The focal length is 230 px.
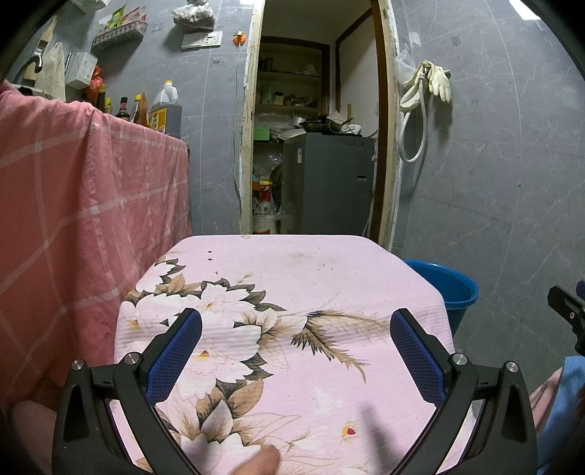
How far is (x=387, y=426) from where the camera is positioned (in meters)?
0.12

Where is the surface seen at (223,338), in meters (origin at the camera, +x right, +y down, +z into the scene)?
(-0.070, 0.092, 0.203)

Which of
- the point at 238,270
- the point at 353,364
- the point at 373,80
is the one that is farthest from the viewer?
the point at 373,80

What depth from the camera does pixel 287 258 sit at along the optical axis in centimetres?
39.9

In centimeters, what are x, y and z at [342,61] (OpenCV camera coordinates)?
(47.5, -178.9, 157.6)

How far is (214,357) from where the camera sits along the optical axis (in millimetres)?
190

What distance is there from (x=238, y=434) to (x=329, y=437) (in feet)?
0.21

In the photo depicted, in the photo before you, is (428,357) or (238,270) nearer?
(428,357)

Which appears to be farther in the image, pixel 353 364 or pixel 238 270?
pixel 238 270

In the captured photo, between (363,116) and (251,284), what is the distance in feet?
5.51

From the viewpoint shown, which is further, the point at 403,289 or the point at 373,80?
the point at 373,80

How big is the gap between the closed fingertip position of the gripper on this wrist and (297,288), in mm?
170

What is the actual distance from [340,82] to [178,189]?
1967mm

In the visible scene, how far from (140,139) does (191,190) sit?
515 mm

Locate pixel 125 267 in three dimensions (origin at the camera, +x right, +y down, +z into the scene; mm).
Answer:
(-243, 31, 258)

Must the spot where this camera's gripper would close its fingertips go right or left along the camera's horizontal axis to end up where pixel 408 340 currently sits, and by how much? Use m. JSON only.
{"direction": "right", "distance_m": 0.053}

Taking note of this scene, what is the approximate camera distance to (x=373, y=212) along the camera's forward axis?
120.0 centimetres

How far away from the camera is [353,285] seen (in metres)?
0.31

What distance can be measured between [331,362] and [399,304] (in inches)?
5.00

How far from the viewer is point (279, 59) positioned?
1706 mm

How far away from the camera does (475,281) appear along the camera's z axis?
0.68 m

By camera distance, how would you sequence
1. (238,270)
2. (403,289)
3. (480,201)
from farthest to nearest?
(480,201)
(238,270)
(403,289)

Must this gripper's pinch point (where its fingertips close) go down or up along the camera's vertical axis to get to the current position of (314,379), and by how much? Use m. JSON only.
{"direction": "down", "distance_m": 0.081}

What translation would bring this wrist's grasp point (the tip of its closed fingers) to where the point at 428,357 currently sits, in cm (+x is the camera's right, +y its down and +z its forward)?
(5.2, 0.8, -6.4)

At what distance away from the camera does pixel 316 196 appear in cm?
134.5

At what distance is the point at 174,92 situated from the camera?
558mm

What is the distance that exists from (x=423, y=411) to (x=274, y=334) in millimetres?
161
